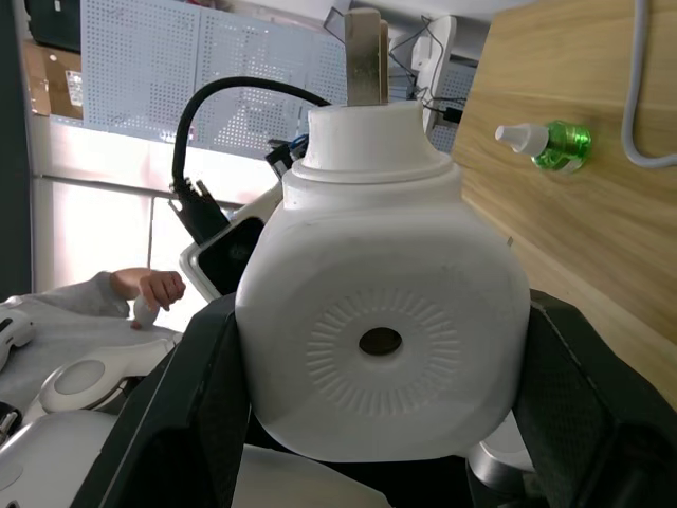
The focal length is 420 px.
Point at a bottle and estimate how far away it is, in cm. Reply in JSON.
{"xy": [557, 145], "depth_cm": 37.3}
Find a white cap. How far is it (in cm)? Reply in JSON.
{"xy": [527, 138], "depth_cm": 37.2}
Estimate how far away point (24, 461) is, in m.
0.206
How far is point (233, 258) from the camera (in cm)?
21.0
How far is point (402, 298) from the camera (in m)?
0.075
